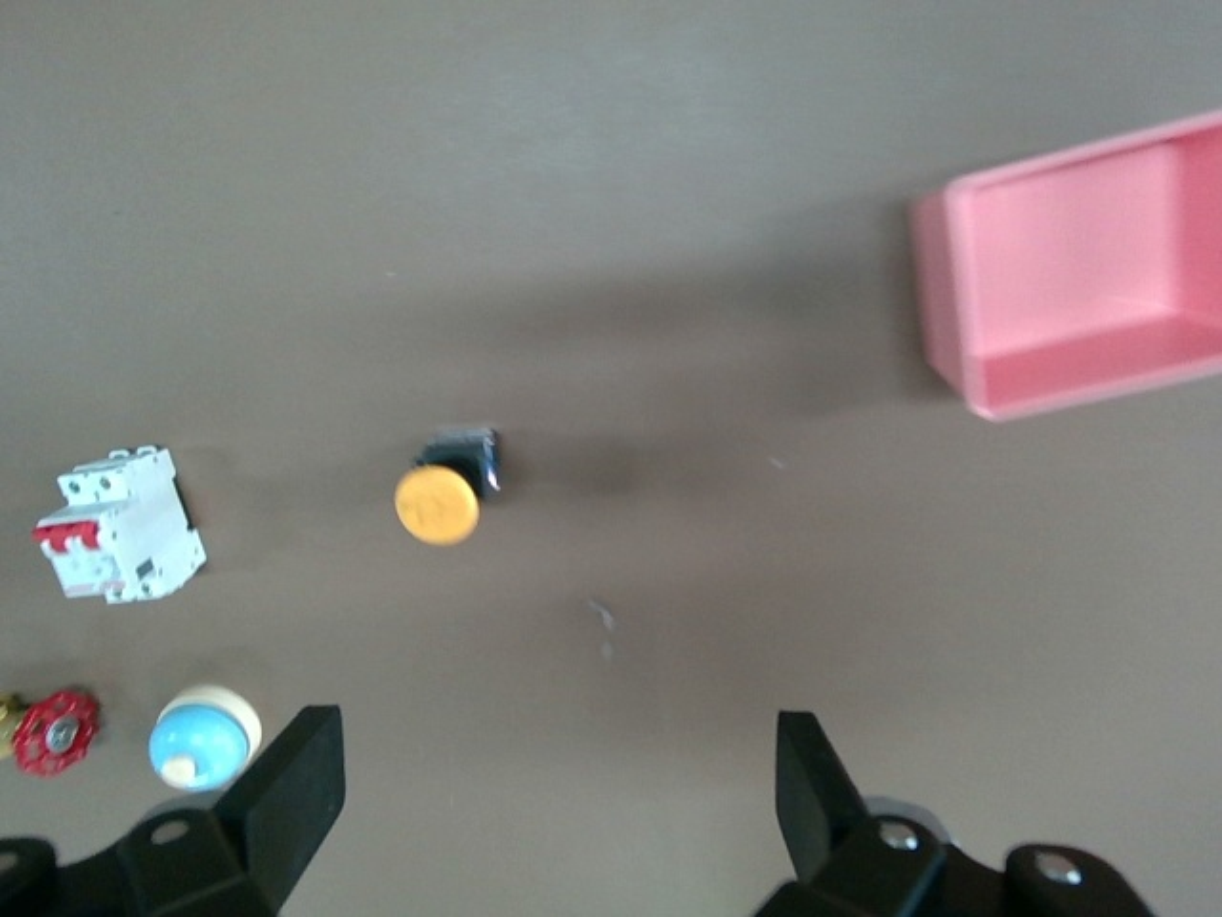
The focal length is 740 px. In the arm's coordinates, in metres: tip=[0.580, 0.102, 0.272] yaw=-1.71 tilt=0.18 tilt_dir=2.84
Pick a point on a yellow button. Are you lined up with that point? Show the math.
Yellow button: pixel (442, 503)
Where the gripper would land: (605, 428)
Offset right in the picture: about -0.075 m
Offset up in the picture: about -0.018 m
Picture right, in the arm's axes = (cos(yaw), sin(yaw)) = (cos(-1.71), sin(-1.71)) = (-0.139, -0.990)
Picture up, in the arm's axes = (-sin(yaw), cos(yaw)) = (0.990, -0.139)
Move = offset right * picture right + offset up * picture up = -0.075 * (-0.139, -0.990) + (-0.018) * (0.990, -0.139) = (-0.007, 0.077) m
Goal = tip + move = (0.580, 0.102) + (-0.007, 0.077) = (0.573, 0.179) m
Distance to move = sqrt((-0.007)^2 + 0.077^2) = 0.077 m
Lined up (within 0.02 m)? 0.077 >= 0.02, so no
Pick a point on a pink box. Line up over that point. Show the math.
Pink box: pixel (1081, 266)
Where the gripper would land: (605, 428)
Offset right in the picture: about 0.252 m
Offset up in the picture: about 0.088 m
Picture right, in the arm's axes = (cos(yaw), sin(yaw)) = (cos(-1.71), sin(-1.71)) = (-0.139, -0.990)
Picture up, in the arm's axes = (-sin(yaw), cos(yaw)) = (0.990, -0.139)
Move = offset right * picture right + offset up * picture up = 0.252 * (-0.139, -0.990) + 0.088 * (0.990, -0.139) = (0.052, -0.262) m
Goal = tip + move = (0.580, 0.102) + (0.052, -0.262) = (0.632, -0.160) m
Distance to move = sqrt(0.052^2 + (-0.262)^2) = 0.267 m
Already lined up (within 0.02 m)? 0.267 >= 0.02, so no
